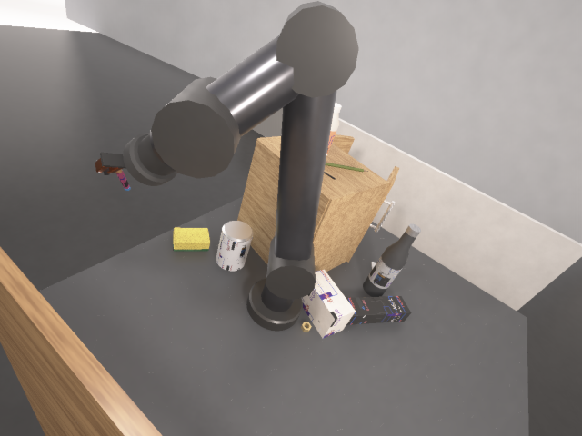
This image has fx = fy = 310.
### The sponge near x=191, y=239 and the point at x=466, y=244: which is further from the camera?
The point at x=466, y=244 is further.

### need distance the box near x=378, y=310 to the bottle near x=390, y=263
Looks like 117 mm.

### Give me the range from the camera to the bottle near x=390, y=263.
Estimated at 780 mm.

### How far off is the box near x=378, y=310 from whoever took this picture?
Roughly 767 mm.

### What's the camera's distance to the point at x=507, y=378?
Depth: 768 mm.

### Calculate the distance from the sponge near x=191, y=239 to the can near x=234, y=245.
Somewhere around 132 mm.

